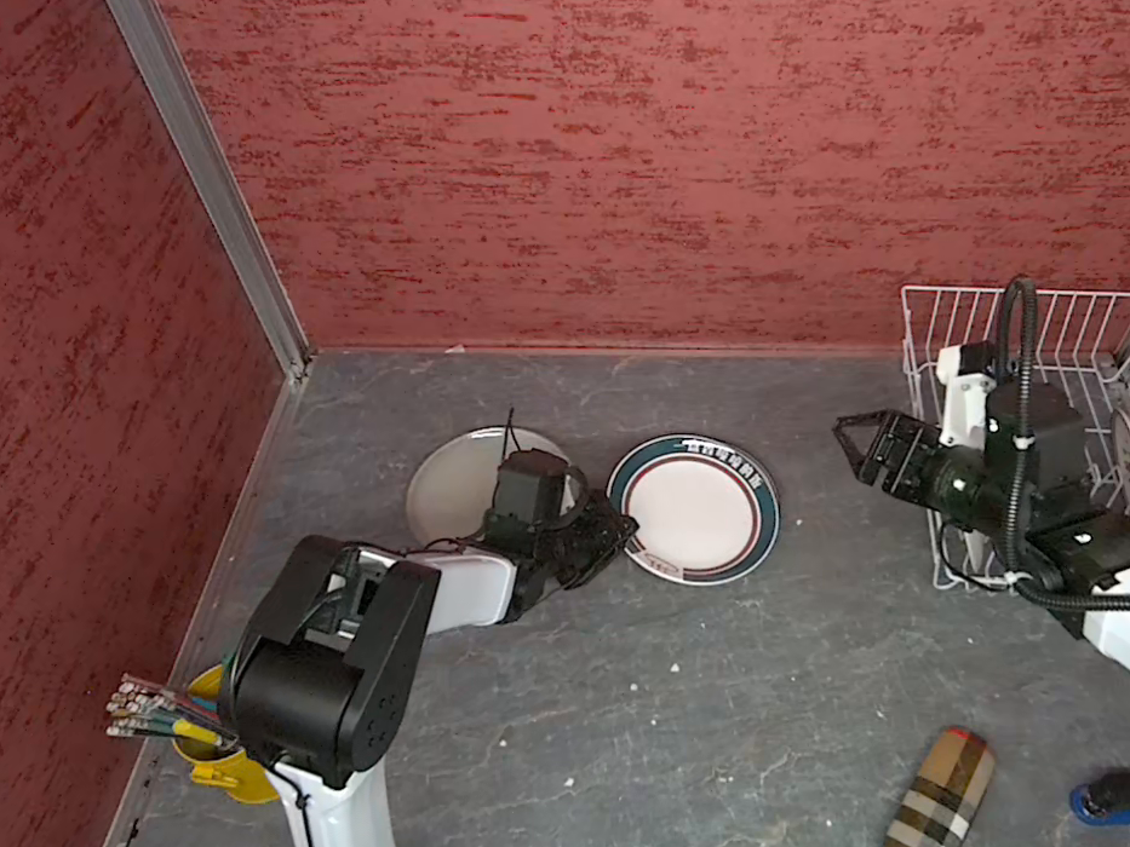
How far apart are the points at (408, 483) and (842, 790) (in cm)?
61.0
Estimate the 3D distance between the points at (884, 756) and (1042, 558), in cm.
37.2
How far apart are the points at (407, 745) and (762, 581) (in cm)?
41.9
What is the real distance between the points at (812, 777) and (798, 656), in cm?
13.0
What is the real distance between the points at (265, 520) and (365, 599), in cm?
57.8
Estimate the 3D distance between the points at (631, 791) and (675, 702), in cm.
10.1
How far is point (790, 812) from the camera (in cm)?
84.6
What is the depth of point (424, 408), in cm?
118.6
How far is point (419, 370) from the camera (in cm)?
123.5
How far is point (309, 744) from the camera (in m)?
0.506
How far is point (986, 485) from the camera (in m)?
0.680
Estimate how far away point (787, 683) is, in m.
0.937
